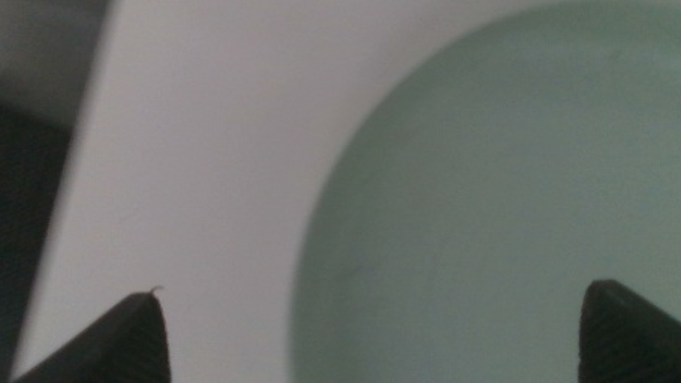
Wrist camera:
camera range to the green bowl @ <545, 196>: 21.9 centimeters
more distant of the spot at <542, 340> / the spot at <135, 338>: the spot at <542, 340>
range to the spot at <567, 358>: 21.6 centimeters
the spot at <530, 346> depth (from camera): 21.6 centimeters
